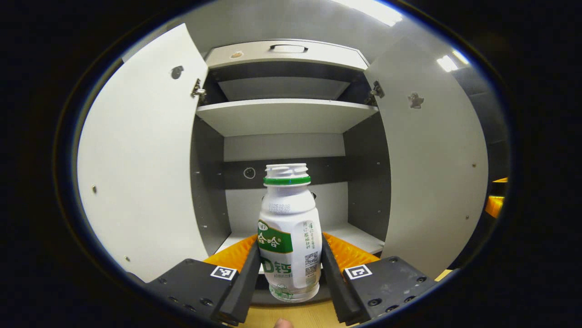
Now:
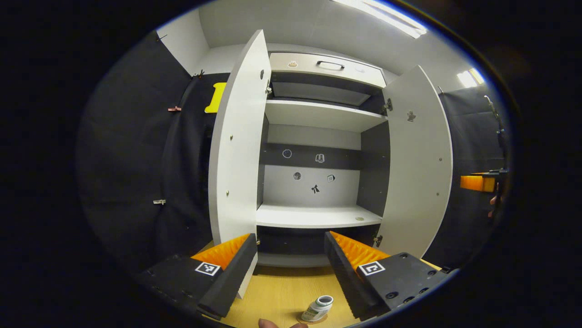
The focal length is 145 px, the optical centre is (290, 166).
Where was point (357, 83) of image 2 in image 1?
[328, 66]
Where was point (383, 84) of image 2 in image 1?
[365, 66]
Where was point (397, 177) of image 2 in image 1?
[404, 193]
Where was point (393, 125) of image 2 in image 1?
[387, 116]
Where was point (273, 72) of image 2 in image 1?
[210, 69]
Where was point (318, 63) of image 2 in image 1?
[272, 47]
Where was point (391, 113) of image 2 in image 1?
[382, 100]
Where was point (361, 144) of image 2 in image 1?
[346, 148]
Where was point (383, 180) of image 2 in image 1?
[381, 196]
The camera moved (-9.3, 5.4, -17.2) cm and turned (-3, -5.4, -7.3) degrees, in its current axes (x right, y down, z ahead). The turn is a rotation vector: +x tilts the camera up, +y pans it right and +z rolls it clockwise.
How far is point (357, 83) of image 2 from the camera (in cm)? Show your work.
Same point in image 1: (328, 66)
Lens distortion: too large to triangulate
Estimated depth: about 48.2 cm
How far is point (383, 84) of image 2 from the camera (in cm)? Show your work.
Same point in image 1: (365, 66)
Lens distortion: too large to triangulate
Estimated depth: about 46.1 cm
